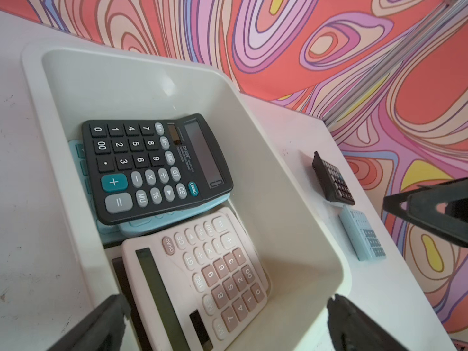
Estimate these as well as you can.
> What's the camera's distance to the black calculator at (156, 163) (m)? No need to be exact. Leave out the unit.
0.24
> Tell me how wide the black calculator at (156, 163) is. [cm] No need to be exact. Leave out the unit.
15
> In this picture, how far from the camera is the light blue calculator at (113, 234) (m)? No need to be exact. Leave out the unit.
0.21
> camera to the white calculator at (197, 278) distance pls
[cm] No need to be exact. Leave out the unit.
21
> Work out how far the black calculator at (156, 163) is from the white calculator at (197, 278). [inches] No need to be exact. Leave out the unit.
5
